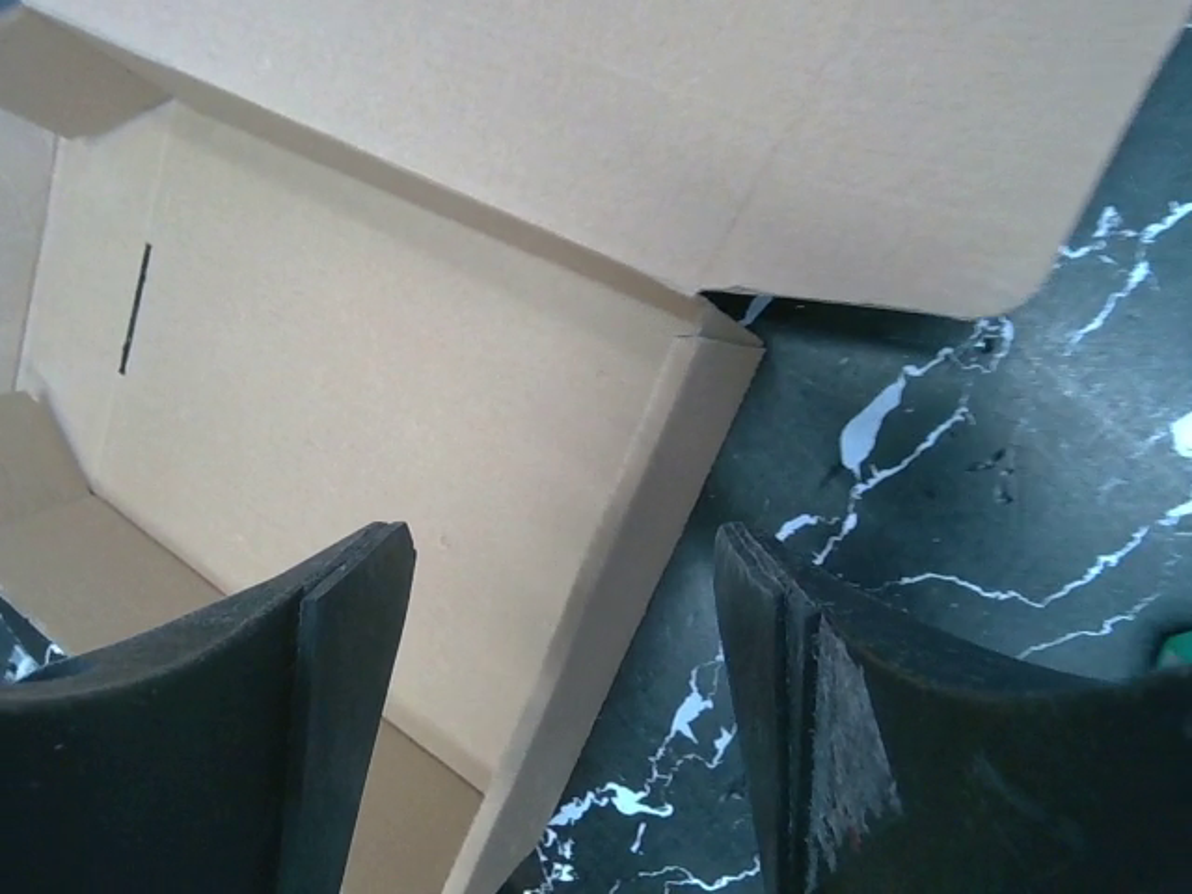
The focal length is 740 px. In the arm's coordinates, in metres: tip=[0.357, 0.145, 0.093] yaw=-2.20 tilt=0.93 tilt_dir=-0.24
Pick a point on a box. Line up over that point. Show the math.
Box: at (284, 352)
Going straight down, the gripper lands at: (591, 526)
Gap right in the picture ≈ -0.156 m
Gap up in the picture ≈ 0.050 m
Picture right, in the arm's axes = (cos(yaw), sin(yaw)) = (cos(-2.20), sin(-2.20)) = (-0.589, -0.808)
Picture up, in the arm's axes = (-sin(yaw), cos(yaw)) = (0.808, -0.589)
Move = gap right × picture right + gap up × picture up = -0.156 × (-0.589, -0.808) + 0.050 × (0.808, -0.589) = (0.132, 0.097) m
Goal = tip + move = (0.357, 0.145) + (0.132, 0.097) = (0.489, 0.242) m
Length of the move = √(0.132² + 0.097²) = 0.164 m
Lined up to begin with (within 0.02 m)? 0.164 ≥ 0.02, so no
